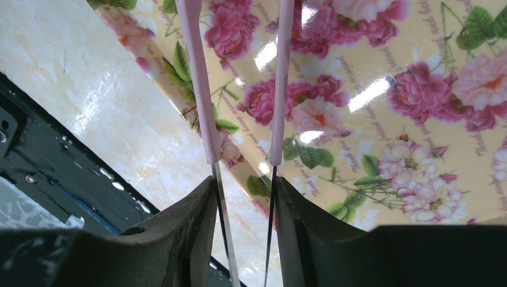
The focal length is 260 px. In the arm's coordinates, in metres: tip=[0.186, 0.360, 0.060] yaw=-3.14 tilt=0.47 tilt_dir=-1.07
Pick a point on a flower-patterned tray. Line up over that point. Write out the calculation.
Flower-patterned tray: at (395, 152)
Spot straight below the gripper: (261, 148)
Error right in the image ≈ 0.087 m
Error up in the image ≈ 0.010 m
Image right, in the arm's axes = (cos(yaw), sin(yaw)) = (cos(-3.14), sin(-3.14)) = (-1.000, -0.002)
Image up, in the arm's axes = (-sin(yaw), cos(yaw)) = (0.002, -1.000)
Move = error right × image right + error up × image up = 0.087 × (-1.000, -0.002) + 0.010 × (0.002, -1.000) = (-0.087, -0.010) m
New position = tip + move = (0.186, 0.360) + (-0.087, -0.010) = (0.099, 0.350) m
Distance to move = √((-0.087)² + (-0.010)²) = 0.088 m
Lined up already (within 0.02 m)? 0.088 ≥ 0.02, so no
